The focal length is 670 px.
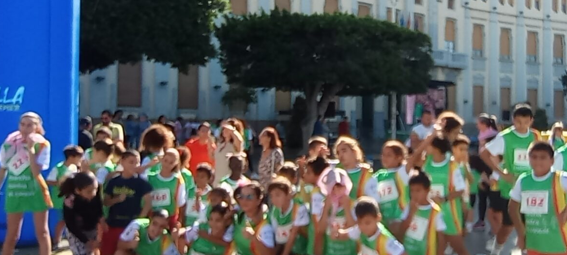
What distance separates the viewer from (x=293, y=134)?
27226mm

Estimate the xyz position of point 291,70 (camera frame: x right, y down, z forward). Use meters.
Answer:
(0.32, -2.05, 24.30)

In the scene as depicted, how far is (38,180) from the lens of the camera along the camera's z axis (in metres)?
6.44

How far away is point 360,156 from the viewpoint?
5772mm

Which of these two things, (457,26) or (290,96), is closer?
(290,96)

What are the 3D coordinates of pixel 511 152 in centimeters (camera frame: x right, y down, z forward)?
(233, 25, 671)

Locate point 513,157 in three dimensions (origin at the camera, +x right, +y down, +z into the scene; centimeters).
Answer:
(234, 31, 669)

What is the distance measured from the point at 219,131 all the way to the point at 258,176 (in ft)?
4.44

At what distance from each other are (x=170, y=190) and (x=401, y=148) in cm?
213

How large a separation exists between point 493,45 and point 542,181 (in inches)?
1629

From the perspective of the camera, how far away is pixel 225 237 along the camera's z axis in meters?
5.66

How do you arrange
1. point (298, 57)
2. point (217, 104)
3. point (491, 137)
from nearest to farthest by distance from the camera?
point (491, 137) < point (298, 57) < point (217, 104)

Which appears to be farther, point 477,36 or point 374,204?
point 477,36

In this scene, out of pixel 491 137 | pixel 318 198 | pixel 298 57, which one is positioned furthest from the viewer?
pixel 298 57

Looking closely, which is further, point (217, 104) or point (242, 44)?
point (217, 104)

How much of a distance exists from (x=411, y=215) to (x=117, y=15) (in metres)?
11.5

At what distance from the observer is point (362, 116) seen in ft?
124

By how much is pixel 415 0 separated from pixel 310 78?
17.0 metres

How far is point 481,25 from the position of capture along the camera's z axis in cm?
4360

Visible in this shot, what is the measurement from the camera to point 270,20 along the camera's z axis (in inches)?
955

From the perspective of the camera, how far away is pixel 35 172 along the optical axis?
6411 millimetres

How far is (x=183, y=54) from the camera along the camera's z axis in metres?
17.2

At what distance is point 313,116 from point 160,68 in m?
6.30
